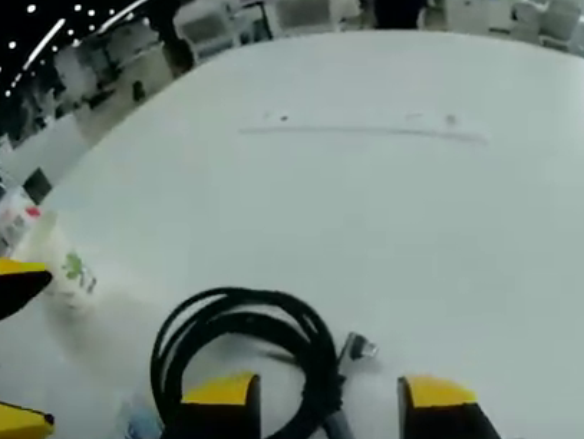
* **depth at the spot at pixel (336, 82):** 43.3 cm
* **camera-to-spot at pixel (191, 340) distance:** 16.3 cm
* **farther from lens, the spot at pixel (514, 211) or the spot at pixel (211, 188):** The spot at pixel (211, 188)
* **the spot at pixel (399, 208)/the spot at pixel (432, 248) closer to camera:** The spot at pixel (432, 248)
* **the spot at pixel (106, 43) camera distance:** 392.6 cm
* **the spot at pixel (106, 43) distance from the spot at pixel (514, 211):** 596.2 cm
* **distance between the spot at pixel (432, 248) and the spot at pixel (211, 188):** 21.4 cm
